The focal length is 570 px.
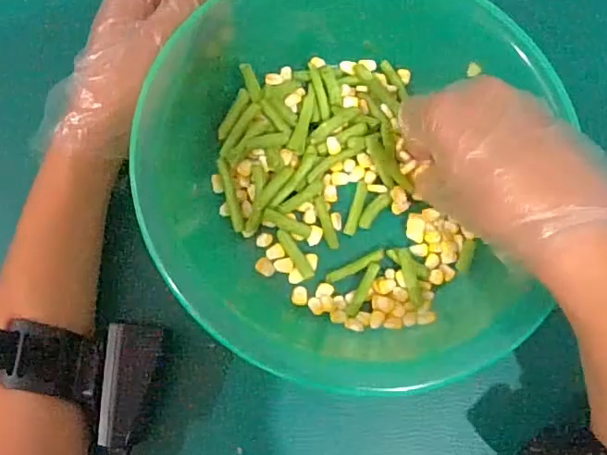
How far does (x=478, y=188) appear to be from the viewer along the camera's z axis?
0.787 ft

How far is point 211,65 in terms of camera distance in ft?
1.075

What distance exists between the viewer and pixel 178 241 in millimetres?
283

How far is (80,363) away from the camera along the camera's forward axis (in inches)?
10.84

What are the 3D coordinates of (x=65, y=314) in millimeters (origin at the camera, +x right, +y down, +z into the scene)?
(-124, 44, 277)

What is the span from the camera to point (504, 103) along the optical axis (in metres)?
0.251

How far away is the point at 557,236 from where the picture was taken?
0.216 meters

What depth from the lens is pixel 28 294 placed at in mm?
271

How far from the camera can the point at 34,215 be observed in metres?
0.277

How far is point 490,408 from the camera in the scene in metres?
0.329
